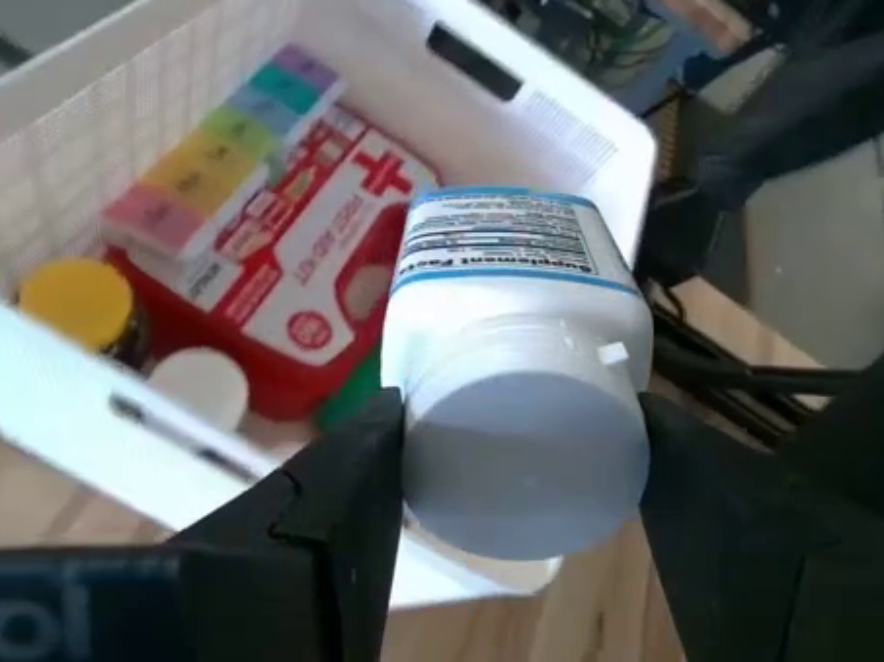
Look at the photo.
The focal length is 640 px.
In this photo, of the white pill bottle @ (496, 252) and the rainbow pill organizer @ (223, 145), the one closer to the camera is the white pill bottle.
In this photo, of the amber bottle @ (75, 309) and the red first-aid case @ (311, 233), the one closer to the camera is the amber bottle.
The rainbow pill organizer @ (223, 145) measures 5.8 centimeters across.
